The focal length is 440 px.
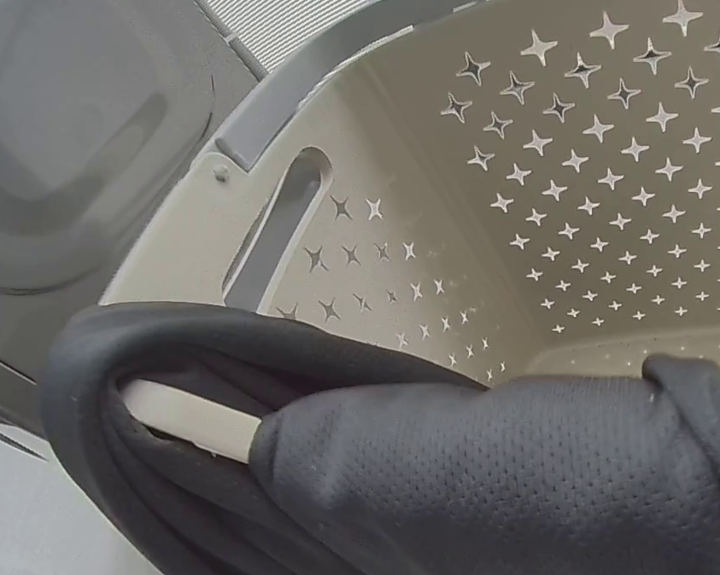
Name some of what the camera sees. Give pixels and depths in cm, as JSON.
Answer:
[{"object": "black garment", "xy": [499, 509], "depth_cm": 6.0}]

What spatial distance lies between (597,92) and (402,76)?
0.115 meters

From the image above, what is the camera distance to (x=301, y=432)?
0.088 m

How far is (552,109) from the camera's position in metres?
0.253

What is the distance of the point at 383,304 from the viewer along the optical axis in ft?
0.939

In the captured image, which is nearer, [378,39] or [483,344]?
[378,39]

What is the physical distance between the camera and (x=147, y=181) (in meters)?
0.364

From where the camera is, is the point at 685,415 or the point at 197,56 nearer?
the point at 685,415

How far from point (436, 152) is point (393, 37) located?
0.078m

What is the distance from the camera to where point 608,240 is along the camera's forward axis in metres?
0.311

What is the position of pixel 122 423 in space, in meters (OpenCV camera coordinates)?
(-0.051, 0.026, 0.089)

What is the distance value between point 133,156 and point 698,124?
400 millimetres

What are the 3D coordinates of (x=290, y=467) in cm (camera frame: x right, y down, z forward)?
(-1.5, 3.5, 8.6)

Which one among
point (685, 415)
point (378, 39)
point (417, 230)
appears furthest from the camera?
point (417, 230)

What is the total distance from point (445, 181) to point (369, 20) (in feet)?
0.374

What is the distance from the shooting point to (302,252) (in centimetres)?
24.1

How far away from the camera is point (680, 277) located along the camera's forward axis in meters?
0.309

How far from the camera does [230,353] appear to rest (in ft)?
0.351
